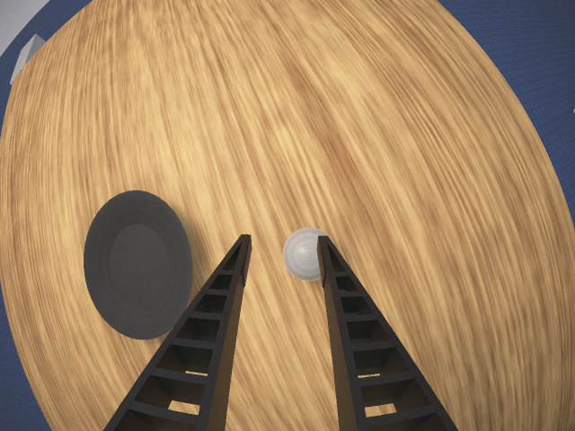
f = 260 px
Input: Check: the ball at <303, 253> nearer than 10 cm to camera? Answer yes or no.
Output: No
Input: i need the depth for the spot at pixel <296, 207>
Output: 23.6 cm
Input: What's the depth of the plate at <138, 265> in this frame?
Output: 24.5 cm
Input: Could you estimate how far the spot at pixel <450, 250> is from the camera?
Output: 21.2 cm
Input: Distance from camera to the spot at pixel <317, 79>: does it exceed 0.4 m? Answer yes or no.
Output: No
